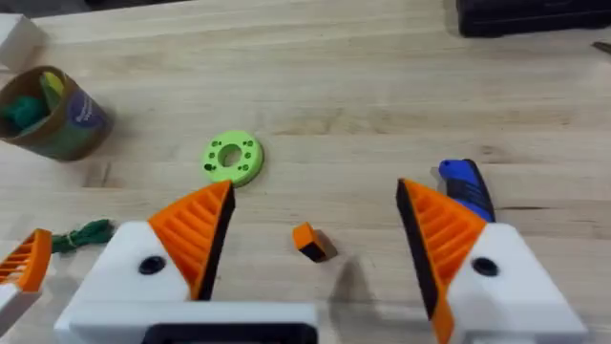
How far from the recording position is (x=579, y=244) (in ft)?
1.279

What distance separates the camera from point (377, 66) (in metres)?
0.544

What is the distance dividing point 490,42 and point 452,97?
0.111m

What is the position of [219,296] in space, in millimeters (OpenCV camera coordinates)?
(-117, 168, 452)

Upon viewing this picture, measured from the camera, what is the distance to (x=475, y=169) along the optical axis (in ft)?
1.369

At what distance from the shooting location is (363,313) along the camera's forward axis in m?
0.408

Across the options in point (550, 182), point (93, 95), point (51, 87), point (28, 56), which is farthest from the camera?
point (28, 56)

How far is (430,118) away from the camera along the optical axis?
1.607 feet

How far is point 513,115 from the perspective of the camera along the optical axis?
0.466 metres

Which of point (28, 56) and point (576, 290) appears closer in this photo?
point (576, 290)

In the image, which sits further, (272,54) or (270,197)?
(272,54)

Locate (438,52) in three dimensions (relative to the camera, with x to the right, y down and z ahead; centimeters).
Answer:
(19.6, -17.5, 53.0)

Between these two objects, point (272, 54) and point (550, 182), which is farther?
point (272, 54)

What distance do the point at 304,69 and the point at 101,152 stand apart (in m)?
0.371

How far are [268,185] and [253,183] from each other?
0.079ft

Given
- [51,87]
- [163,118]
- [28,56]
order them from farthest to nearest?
1. [28,56]
2. [163,118]
3. [51,87]

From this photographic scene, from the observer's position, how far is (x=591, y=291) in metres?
0.370

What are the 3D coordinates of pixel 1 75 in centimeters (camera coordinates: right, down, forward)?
(-65.2, -19.5, 73.9)

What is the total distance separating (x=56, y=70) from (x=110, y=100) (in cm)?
10.0

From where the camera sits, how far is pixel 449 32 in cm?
54.1

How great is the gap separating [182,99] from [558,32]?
58.9 centimetres

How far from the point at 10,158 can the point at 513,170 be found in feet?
2.697

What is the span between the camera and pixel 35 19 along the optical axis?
796 millimetres
